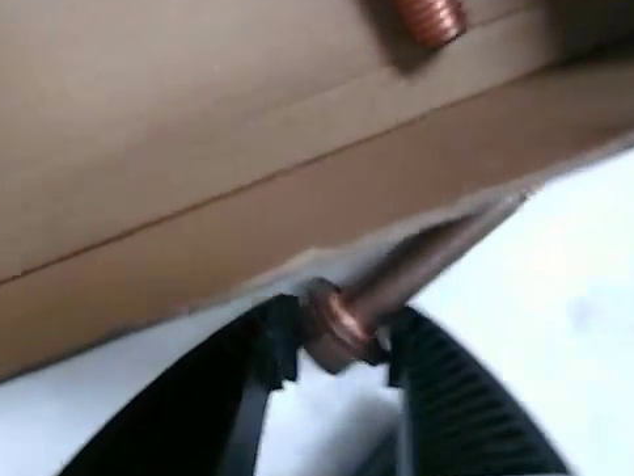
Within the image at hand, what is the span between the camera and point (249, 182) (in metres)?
0.129

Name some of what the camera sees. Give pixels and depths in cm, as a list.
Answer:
- cardboard box [178, 78]: 12.1 cm

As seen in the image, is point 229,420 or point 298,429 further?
point 298,429

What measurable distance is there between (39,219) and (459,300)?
94 millimetres

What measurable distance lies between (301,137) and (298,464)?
0.080m

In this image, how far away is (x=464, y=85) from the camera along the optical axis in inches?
4.92

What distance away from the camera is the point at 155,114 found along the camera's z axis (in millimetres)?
123

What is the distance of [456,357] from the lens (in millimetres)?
114

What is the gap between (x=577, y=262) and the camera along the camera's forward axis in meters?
0.132

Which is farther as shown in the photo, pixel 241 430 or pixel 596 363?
pixel 596 363

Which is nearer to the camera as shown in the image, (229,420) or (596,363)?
(229,420)

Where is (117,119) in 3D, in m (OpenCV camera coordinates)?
(-0.041, -0.024, 0.123)

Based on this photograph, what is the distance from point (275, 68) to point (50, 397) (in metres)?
0.087

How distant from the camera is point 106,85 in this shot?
120 mm

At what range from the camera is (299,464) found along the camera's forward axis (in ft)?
0.481

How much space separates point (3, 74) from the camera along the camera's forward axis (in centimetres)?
11.8

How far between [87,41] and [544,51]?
93 millimetres

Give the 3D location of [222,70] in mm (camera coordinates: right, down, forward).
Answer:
(-19, -34, 121)
